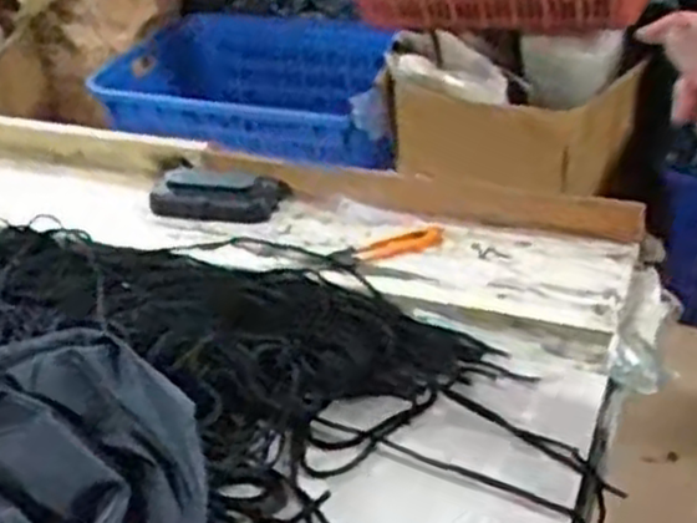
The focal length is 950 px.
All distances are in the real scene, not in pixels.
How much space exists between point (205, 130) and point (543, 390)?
4.287 ft

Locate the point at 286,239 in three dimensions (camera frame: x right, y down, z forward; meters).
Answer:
(-0.049, -0.017, 0.753)

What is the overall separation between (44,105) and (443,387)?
165.6 centimetres

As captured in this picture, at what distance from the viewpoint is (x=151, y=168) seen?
848 millimetres

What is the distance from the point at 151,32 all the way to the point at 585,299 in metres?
1.65

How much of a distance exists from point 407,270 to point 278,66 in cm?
152.3

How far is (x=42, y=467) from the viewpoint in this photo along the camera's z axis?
0.49 metres

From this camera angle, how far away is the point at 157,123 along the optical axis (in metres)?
1.87

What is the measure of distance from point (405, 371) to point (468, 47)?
114.1 cm

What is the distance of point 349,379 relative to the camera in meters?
0.62

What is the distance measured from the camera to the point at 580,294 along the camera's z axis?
0.67 m

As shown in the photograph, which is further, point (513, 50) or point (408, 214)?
point (513, 50)

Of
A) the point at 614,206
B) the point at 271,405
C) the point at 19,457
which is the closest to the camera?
the point at 19,457

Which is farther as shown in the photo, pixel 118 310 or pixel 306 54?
pixel 306 54

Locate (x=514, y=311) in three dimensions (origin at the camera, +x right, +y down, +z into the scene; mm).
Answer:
(116, 35, 669)

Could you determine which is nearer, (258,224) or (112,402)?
(112,402)

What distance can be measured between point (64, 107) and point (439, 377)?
5.655 ft

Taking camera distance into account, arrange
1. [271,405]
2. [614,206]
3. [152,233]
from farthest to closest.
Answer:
[152,233] → [614,206] → [271,405]

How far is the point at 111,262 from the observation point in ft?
2.37

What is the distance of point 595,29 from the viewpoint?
5.148 feet

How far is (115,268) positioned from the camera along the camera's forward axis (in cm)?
71.0

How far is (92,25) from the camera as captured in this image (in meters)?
2.03

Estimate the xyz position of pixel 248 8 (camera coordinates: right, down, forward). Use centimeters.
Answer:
(-22.6, -57.2, 213.4)
